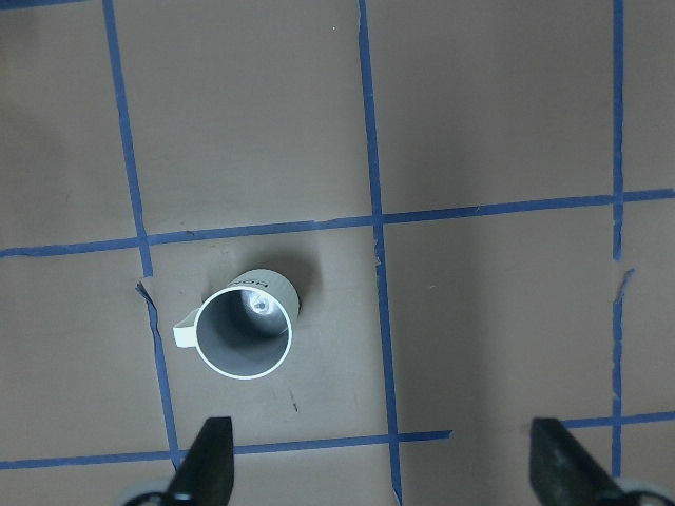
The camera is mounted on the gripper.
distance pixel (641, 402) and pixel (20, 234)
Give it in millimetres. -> 671
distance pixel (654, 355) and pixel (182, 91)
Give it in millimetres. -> 549
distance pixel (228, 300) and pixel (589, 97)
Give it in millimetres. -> 403
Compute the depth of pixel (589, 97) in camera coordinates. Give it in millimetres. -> 466
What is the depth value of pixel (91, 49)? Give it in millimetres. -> 465
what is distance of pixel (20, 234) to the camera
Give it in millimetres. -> 496
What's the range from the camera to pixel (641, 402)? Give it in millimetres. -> 517
